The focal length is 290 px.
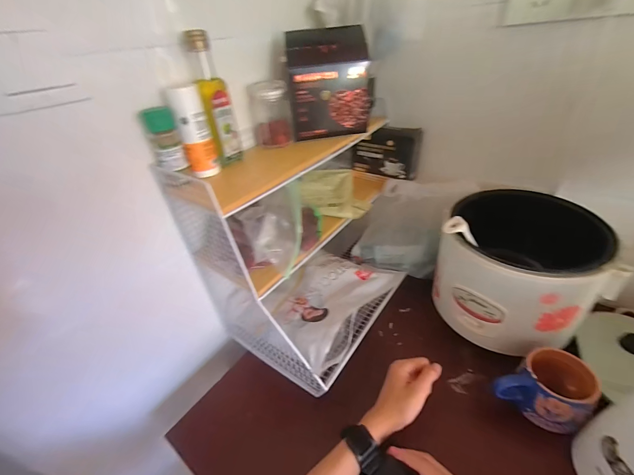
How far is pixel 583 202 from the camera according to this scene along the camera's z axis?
1.725 feet

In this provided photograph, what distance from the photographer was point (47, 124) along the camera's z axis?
32.5 centimetres

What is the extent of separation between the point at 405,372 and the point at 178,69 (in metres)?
0.610

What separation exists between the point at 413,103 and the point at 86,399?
85.7cm

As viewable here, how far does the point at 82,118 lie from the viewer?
1.230 feet

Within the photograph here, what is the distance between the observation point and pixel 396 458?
0.397 m

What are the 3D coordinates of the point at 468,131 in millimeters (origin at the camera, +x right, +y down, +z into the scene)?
(321, -225, 614)

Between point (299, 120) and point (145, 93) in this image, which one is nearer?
point (145, 93)

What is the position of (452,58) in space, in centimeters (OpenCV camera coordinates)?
(25.8, -34.1, 55.0)

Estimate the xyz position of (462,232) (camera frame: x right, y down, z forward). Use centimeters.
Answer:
(24.0, -0.8, 47.5)

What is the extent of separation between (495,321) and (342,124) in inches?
17.85

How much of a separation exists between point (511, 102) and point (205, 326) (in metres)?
0.745

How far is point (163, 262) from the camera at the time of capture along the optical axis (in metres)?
0.524

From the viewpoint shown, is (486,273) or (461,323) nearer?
(486,273)

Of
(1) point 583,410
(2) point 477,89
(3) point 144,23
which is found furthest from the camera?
(2) point 477,89

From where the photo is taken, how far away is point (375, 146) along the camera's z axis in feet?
2.160

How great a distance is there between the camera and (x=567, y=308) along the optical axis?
0.446 metres

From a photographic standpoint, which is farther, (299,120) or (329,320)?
(299,120)

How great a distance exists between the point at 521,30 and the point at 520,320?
0.469m

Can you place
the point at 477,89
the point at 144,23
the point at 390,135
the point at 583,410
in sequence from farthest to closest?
1. the point at 390,135
2. the point at 477,89
3. the point at 144,23
4. the point at 583,410

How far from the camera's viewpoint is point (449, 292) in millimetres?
549

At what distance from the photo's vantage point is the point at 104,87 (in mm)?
403

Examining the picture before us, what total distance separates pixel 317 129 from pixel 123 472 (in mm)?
798
